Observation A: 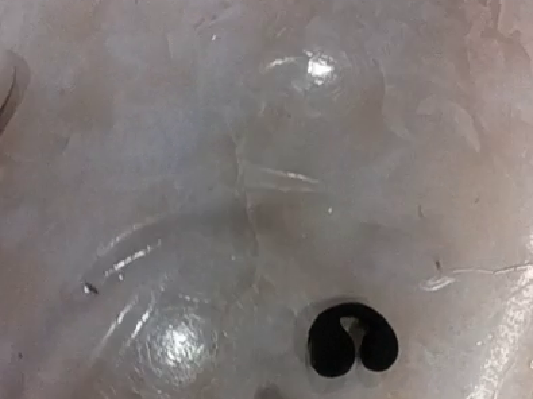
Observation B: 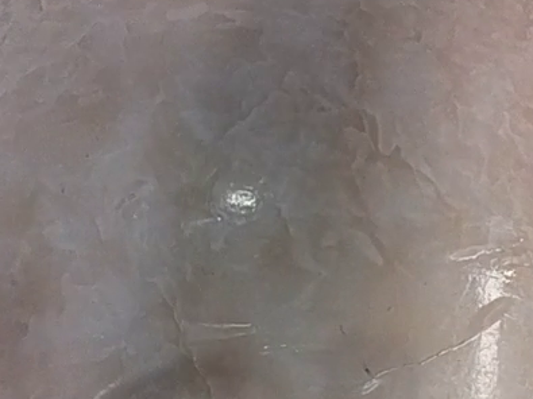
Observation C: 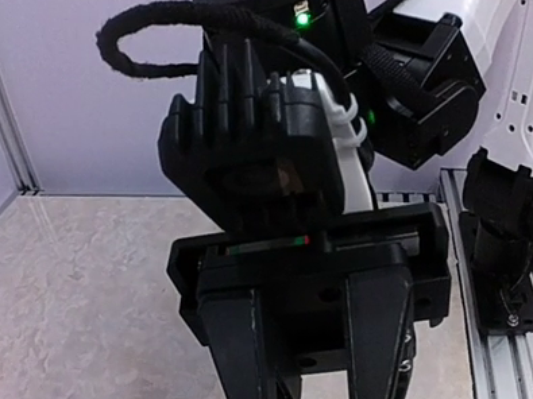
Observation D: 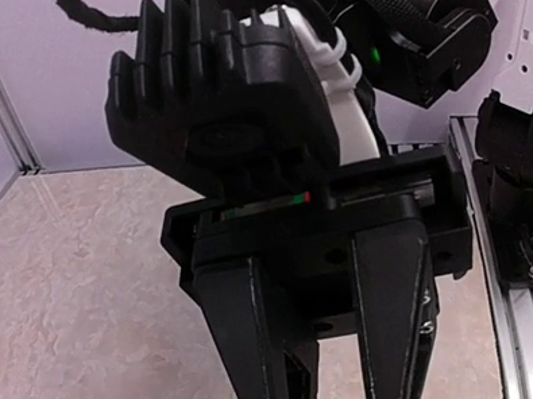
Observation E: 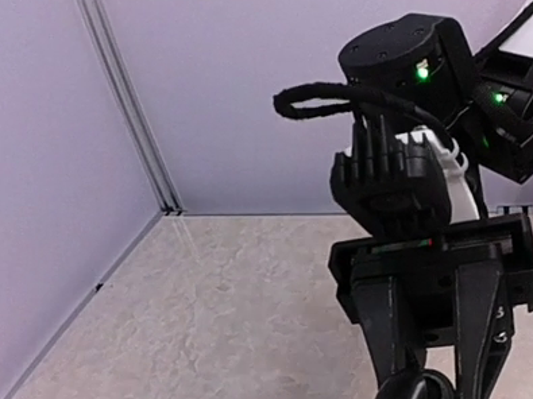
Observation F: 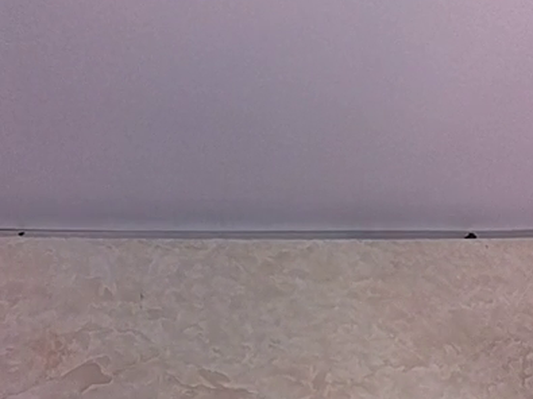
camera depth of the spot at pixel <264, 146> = 0.566 metres
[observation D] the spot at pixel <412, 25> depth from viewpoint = 0.183 metres
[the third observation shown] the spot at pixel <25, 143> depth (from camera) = 0.807 metres
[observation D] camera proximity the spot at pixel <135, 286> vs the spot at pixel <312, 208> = the spot at pixel <312, 208>
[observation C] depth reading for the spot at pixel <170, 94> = 0.695 metres
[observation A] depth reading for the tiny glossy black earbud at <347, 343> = 0.140 metres
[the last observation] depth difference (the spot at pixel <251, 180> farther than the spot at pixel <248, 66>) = 0.084 metres
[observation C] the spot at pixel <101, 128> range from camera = 0.755 metres
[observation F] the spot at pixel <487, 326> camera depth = 0.530 metres
